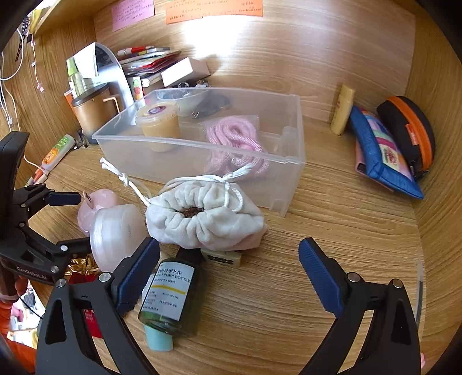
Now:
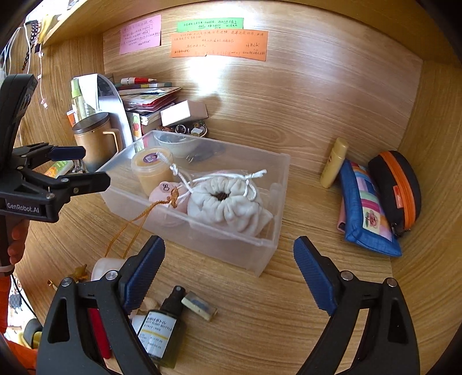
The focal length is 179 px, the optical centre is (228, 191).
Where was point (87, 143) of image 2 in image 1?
[87, 113]
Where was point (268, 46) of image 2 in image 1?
[263, 2]
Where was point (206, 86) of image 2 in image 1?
[205, 46]
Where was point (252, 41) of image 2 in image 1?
[247, 0]
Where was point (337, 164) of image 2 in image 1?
[347, 108]
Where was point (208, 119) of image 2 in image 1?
[211, 77]
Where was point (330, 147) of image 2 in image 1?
[336, 94]
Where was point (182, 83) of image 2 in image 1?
[181, 46]
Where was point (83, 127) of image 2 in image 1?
[82, 98]
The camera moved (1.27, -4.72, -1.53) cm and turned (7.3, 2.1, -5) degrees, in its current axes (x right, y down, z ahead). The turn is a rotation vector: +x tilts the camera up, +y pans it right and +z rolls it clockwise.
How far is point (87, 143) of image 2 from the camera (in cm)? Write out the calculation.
Same point in image 1: (87, 113)
Lens distortion: too large to triangulate
Depth by eye ≈ 26.2 cm
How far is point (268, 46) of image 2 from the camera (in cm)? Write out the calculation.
Same point in image 1: (263, 2)
Lens distortion: too large to triangulate
Depth by eye ≈ 23.5 cm
